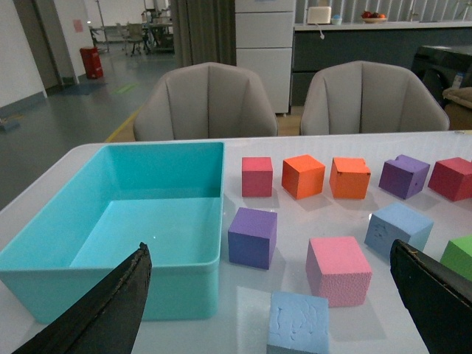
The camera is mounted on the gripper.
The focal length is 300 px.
[request] What advance is still needed to bring the fingertips level with the block seen at (338, 269)? A rough figure will do. Tell me briefly.
[reply] 17 centimeters.
[request] Should the end effector go left or right so it's aligned with the block seen at (338, 269)? Answer in a sentence.
[reply] That's right.
[request] The block seen at (338, 269) relative to the end effector axis, up/down, as seen from the wrist camera? A rough figure will do. Answer in a sentence.
[reply] It's 19 centimeters down.
